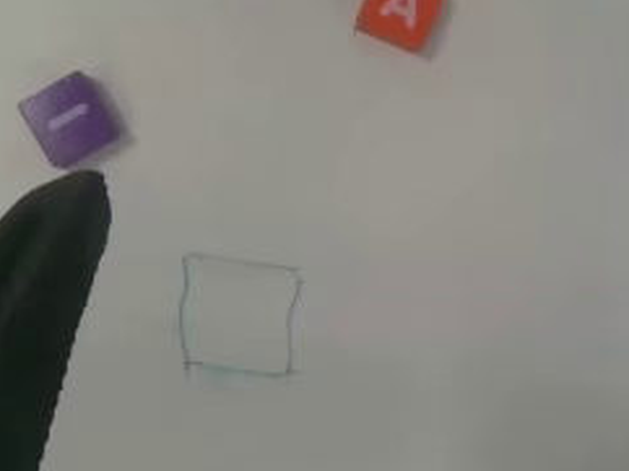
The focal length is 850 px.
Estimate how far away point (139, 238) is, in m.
0.365
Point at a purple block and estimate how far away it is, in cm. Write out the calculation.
Location: (66, 113)
Opposite edges: (50, 84), (90, 151)
Apparent size = √((90 − 50)² + (151 − 84)²) = 78 px
Actual size ≈ 3.2 cm
Distance from the camera = focal length × actual size ÷ apparent size = 850 × 3.2 ÷ 78 = 34.9 cm
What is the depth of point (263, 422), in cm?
37.0
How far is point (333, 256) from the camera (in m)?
0.371
